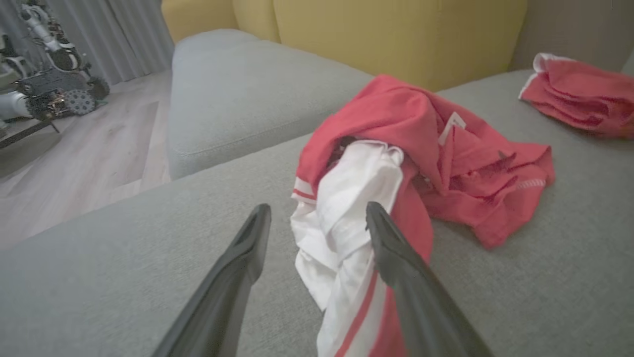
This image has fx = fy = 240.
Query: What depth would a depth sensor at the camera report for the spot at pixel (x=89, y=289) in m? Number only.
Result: 0.204
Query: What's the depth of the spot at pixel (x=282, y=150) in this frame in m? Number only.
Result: 0.346
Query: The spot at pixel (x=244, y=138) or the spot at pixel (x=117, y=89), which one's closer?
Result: spot at pixel (x=244, y=138)
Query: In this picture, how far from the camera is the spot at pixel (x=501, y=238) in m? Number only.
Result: 0.167
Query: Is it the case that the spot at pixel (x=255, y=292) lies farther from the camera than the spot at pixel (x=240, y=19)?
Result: no
